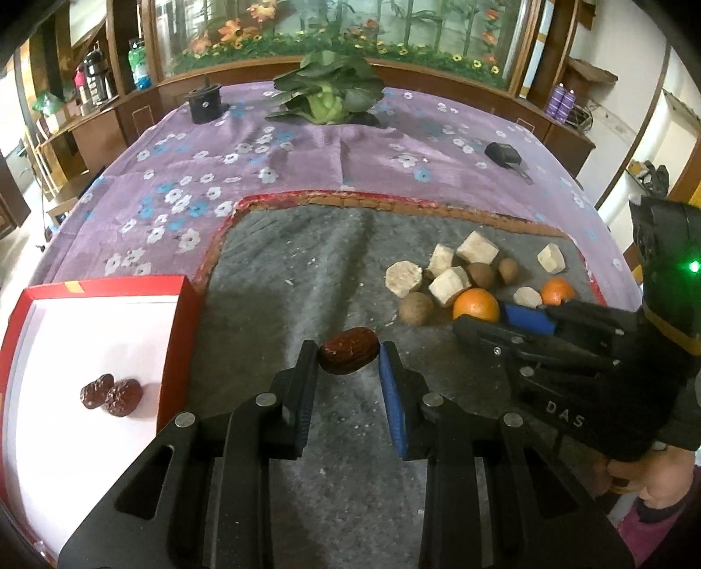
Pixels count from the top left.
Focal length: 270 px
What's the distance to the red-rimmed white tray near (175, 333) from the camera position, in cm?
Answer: Roughly 12.3 centimetres.
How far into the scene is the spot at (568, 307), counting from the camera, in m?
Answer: Roughly 0.136 metres.
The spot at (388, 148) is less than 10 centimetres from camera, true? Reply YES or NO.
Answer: NO.
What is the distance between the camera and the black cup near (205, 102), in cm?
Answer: Roughly 32.7 centimetres.
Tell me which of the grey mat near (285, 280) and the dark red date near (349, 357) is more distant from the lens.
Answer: The grey mat.
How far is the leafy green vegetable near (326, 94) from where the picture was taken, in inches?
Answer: Roughly 11.6 inches.
